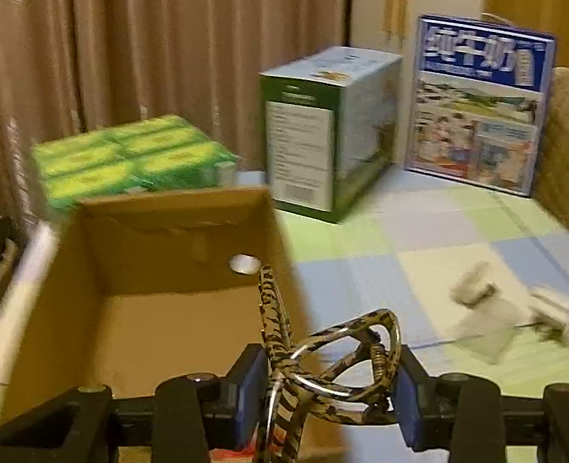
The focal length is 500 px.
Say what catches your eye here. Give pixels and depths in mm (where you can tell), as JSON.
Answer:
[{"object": "folded leopard-print glasses", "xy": [337, 377]}, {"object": "open cardboard box", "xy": [157, 277], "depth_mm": 552}]

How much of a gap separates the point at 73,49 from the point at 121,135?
0.878m

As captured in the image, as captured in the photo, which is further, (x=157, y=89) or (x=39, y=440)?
(x=157, y=89)

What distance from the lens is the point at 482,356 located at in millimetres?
471

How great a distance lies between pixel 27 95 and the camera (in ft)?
4.747

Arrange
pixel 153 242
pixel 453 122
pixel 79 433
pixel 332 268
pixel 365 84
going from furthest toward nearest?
1. pixel 453 122
2. pixel 365 84
3. pixel 332 268
4. pixel 153 242
5. pixel 79 433

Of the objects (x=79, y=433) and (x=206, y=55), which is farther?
(x=206, y=55)

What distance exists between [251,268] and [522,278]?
0.339 m

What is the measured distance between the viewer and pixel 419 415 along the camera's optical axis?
0.319ft

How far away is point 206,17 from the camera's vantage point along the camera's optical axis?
4.689ft

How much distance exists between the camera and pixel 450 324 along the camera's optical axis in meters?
0.517

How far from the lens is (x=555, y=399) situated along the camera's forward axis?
0.272 feet

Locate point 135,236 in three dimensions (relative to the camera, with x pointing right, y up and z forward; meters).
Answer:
(-0.161, -0.005, 0.522)

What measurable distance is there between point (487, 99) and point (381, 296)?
0.392 meters

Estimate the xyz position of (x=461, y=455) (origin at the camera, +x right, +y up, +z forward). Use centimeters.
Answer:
(2.7, -3.5, 6.9)

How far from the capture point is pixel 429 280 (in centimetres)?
58.5

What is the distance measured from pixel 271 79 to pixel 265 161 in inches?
4.83

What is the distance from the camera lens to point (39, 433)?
80 mm
